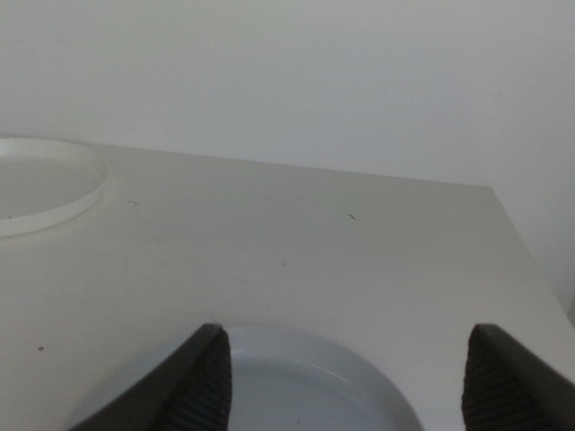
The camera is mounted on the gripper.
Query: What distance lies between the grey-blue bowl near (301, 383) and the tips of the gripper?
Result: The gap between the jaw tips and the grey-blue bowl near (301, 383) is about 23 cm.
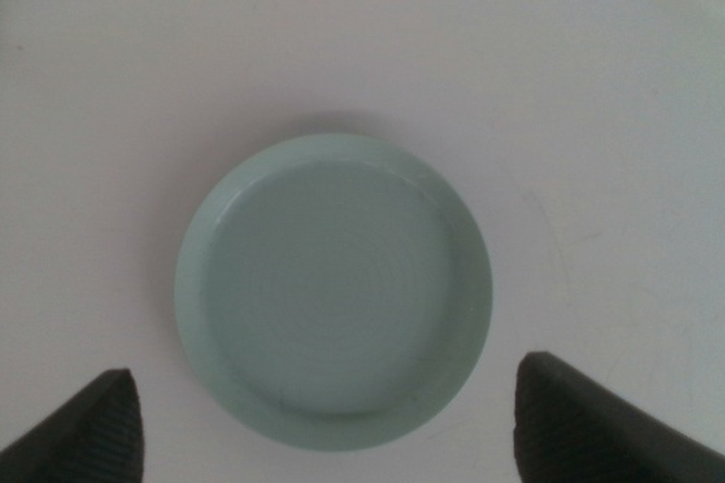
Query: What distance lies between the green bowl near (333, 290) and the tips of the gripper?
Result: The gap between the jaw tips and the green bowl near (333, 290) is about 26 cm.
